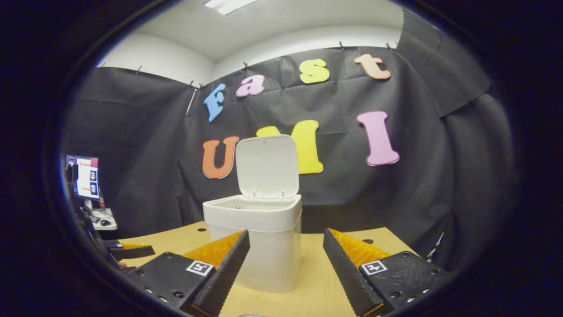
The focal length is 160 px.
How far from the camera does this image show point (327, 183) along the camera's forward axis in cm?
66.8

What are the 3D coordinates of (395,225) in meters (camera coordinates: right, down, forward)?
(0.557, 0.362, 0.515)

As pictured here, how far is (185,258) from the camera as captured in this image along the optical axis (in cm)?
6.3

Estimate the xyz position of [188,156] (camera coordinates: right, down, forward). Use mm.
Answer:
(-744, -33, 1048)

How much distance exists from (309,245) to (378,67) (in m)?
1.144

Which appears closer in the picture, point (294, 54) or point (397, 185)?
point (397, 185)

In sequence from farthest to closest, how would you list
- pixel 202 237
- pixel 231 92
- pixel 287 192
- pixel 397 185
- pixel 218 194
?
pixel 231 92
pixel 218 194
pixel 202 237
pixel 397 185
pixel 287 192

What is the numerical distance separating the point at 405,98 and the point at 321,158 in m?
0.603

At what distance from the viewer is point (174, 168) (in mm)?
1005

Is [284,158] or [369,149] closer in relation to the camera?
[284,158]

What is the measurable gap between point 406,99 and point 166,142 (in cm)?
167.0

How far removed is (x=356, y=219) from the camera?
0.599m

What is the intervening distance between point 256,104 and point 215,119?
363 mm

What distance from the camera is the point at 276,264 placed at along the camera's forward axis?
236 mm

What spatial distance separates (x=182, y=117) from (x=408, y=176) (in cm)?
171.8

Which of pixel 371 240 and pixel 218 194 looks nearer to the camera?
pixel 371 240

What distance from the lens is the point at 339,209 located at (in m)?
0.626

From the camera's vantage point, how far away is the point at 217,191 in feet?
2.935

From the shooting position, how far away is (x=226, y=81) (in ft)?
3.647

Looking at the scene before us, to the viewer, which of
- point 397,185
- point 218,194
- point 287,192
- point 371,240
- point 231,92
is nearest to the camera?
point 287,192

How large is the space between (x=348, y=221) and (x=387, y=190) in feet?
0.809

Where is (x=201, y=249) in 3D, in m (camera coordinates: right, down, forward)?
(-0.066, 0.081, 0.088)

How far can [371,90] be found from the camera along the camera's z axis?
0.628 m
